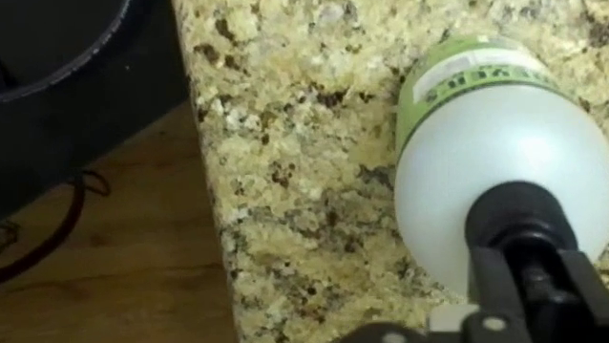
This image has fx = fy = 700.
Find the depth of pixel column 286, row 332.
Approximately 35.0 centimetres.

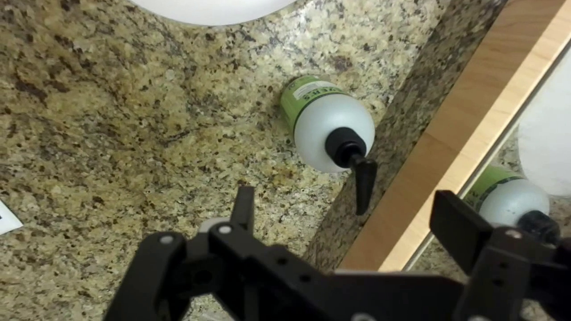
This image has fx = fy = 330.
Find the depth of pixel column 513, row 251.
Approximately 10.6 centimetres.

